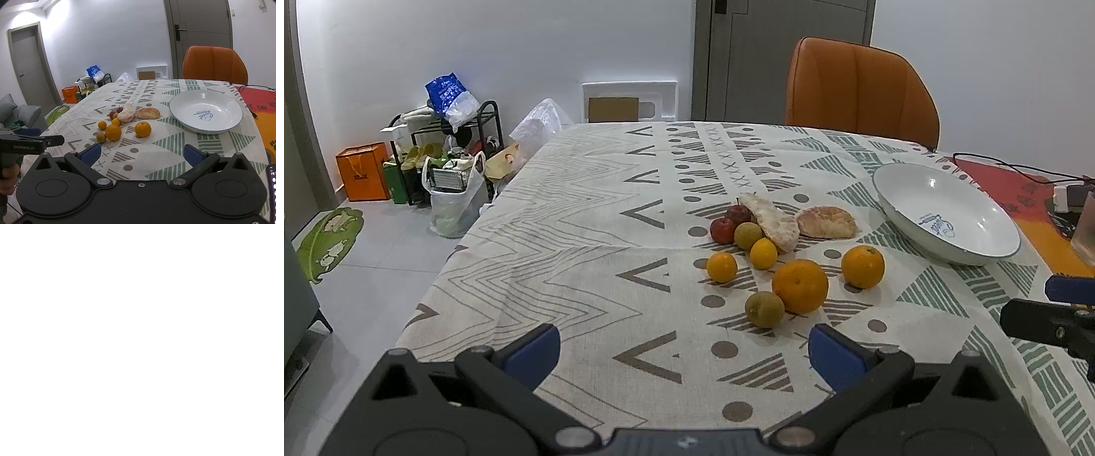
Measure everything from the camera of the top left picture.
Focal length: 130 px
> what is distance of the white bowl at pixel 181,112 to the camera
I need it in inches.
13.7 inches
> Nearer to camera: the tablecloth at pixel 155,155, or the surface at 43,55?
the tablecloth at pixel 155,155
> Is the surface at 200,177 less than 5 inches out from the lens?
yep
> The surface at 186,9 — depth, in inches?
46.5 inches
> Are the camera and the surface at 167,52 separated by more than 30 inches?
yep
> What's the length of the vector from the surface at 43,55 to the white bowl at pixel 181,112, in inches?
112.9 inches
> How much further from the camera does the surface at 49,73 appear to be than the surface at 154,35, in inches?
23.1 inches
